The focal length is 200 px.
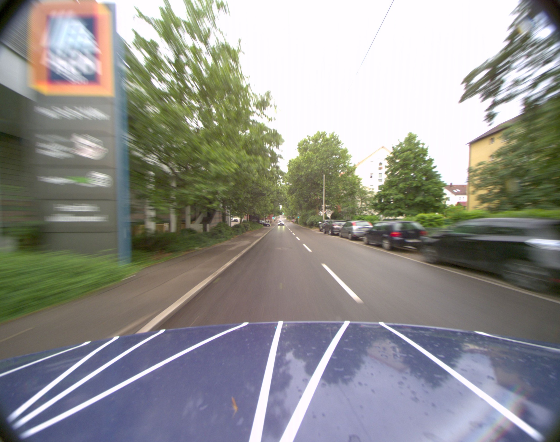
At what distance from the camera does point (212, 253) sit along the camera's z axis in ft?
31.8

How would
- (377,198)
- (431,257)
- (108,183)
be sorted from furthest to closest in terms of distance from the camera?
(377,198)
(431,257)
(108,183)

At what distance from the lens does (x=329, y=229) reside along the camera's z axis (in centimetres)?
1999

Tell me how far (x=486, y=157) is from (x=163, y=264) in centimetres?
4748

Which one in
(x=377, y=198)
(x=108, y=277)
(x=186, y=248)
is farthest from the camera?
(x=377, y=198)

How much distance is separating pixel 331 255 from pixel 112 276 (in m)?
7.86

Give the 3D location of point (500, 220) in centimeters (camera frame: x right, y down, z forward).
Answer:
(1212, -17, 1088)

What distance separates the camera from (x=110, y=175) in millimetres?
5418

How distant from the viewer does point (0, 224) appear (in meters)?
4.83

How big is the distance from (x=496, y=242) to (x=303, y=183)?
34356mm

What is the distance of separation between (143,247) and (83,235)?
2.72 meters

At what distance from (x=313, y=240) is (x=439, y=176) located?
79.9 feet

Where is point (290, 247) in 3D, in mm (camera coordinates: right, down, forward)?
(547, 1497, 12119)

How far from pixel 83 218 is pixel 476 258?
10644mm

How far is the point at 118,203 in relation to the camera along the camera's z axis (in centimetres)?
557

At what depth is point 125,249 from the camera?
19.2 ft

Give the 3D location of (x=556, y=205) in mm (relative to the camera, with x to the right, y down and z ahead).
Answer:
(19523, -1246, 13924)

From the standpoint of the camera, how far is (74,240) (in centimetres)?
550

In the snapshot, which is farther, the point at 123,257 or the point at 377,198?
the point at 377,198

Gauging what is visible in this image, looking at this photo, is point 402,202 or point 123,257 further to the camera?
point 402,202

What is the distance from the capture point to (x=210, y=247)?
37.5 ft

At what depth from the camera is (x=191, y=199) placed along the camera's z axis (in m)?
7.66

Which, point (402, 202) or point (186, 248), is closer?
point (186, 248)
